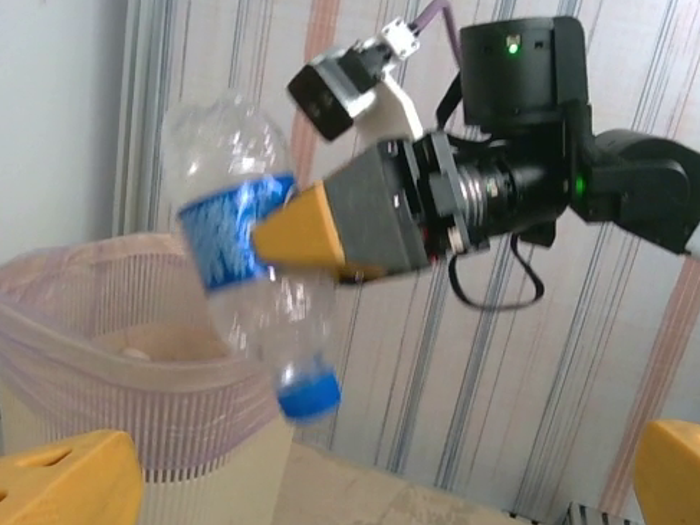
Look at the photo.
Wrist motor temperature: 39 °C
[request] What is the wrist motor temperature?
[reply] 39 °C
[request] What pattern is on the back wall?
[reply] Stripes
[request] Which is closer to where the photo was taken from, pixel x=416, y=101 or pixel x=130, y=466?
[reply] Pixel x=130, y=466.
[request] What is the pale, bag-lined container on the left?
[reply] A trash bin
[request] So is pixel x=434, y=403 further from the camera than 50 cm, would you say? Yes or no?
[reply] Yes.
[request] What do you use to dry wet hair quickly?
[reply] A hair dryer
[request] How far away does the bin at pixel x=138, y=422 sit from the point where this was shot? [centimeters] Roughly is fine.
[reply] 39 cm.
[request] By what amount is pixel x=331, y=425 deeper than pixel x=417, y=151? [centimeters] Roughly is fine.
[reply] 59 cm.
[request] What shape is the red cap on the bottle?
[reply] The cap is blue, and round
